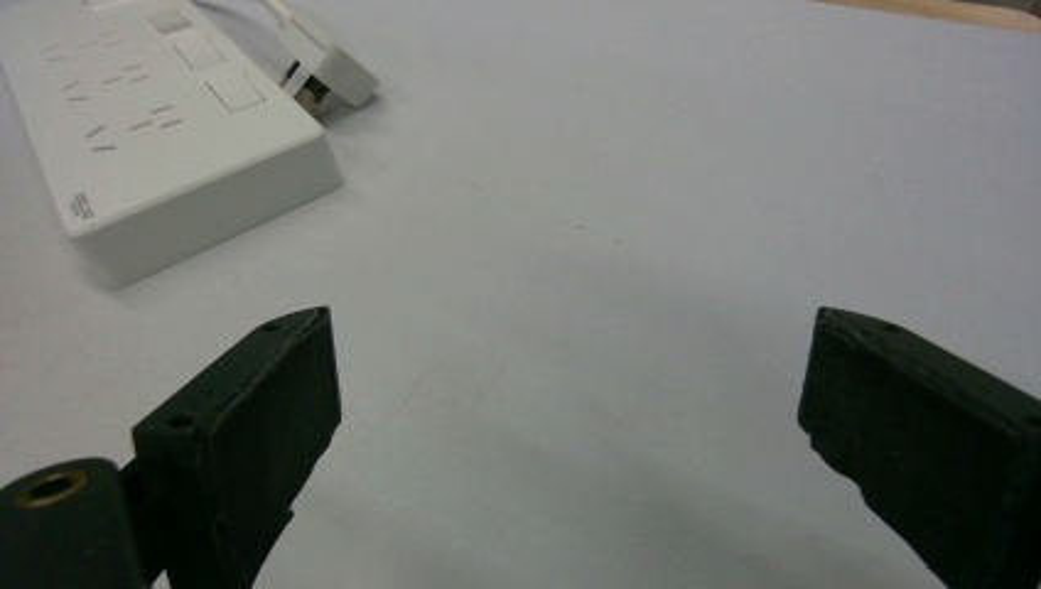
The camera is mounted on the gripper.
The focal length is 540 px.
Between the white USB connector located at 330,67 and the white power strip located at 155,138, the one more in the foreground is the white power strip.
